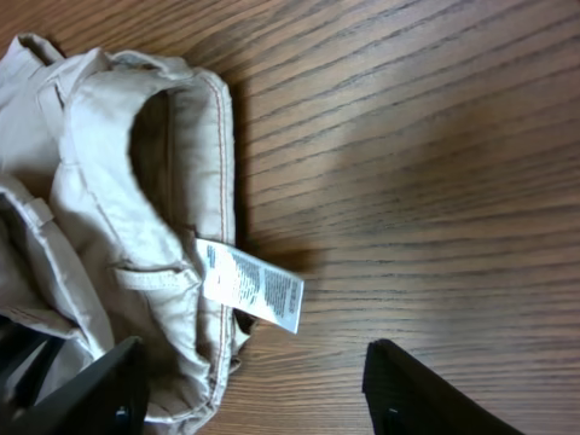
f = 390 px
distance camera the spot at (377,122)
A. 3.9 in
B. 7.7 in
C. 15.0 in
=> B
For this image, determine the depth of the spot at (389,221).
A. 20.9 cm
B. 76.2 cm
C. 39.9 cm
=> A
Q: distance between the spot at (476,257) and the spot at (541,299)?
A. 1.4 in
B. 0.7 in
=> A
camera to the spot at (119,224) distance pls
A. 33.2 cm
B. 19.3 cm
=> B
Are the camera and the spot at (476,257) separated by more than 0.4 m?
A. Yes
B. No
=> B
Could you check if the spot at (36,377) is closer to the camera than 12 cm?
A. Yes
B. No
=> B
